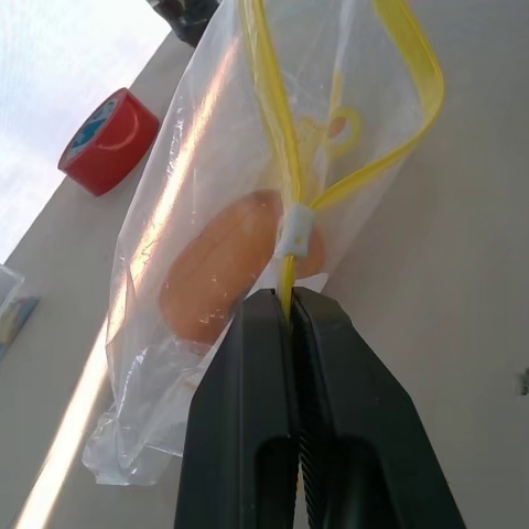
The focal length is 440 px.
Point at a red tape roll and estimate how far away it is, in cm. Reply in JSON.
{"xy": [117, 135], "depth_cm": 43.0}
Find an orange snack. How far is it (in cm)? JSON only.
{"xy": [223, 261], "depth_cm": 16.9}
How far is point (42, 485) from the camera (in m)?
0.236
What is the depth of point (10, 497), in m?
0.253
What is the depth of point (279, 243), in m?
0.096
